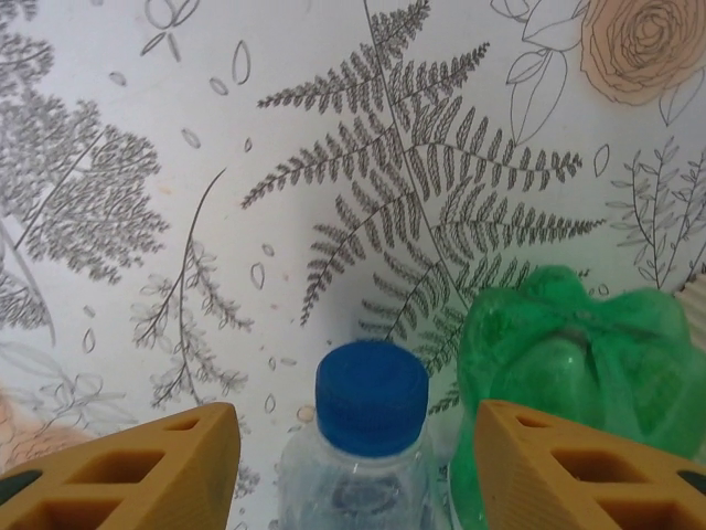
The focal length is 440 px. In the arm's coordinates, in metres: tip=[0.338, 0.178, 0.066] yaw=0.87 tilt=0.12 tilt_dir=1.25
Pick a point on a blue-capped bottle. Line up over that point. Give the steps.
Blue-capped bottle: pixel (356, 469)
Going straight down, the gripper lands at: (337, 304)
Gap right in the image ≈ 0.001 m
Gap up in the image ≈ -0.034 m
Image right, in the arm's axes = (cos(yaw), sin(yaw)) = (cos(0.87), sin(0.87)) = (0.645, 0.764)
Image up, in the arm's axes = (-sin(yaw), cos(yaw)) = (-0.764, 0.645)
Move = gap right × image right + gap up × image up = 0.001 × (0.645, 0.764) + (-0.034) × (-0.764, 0.645) = (0.027, -0.021) m
Goal = tip + move = (0.338, 0.178) + (0.027, -0.021) = (0.365, 0.157) m
Length of the move = √(0.027² + (-0.021)²) = 0.034 m
Lined up before the move (within 0.02 m)? 0.034 ≥ 0.02, so no
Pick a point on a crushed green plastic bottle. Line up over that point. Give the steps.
Crushed green plastic bottle: pixel (613, 364)
Going straight down, the gripper lands at: (337, 304)
Gap right in the image ≈ 0.063 m
Gap up in the image ≈ 0.005 m, after correcting for the viewing angle (in raw pixels, the point is below the landing spot)
Image right, in the arm's axes = (cos(yaw), sin(yaw)) = (cos(0.87), sin(0.87)) = (0.645, 0.764)
Image up, in the arm's axes = (-sin(yaw), cos(yaw)) = (-0.764, 0.645)
Move = gap right × image right + gap up × image up = 0.063 × (0.645, 0.764) + 0.005 × (-0.764, 0.645) = (0.037, 0.051) m
Goal = tip + move = (0.338, 0.178) + (0.037, 0.051) = (0.375, 0.229) m
Length of the move = √(0.037² + 0.051²) = 0.063 m
Lined up before the move (within 0.02 m)? 0.063 ≥ 0.02, so no
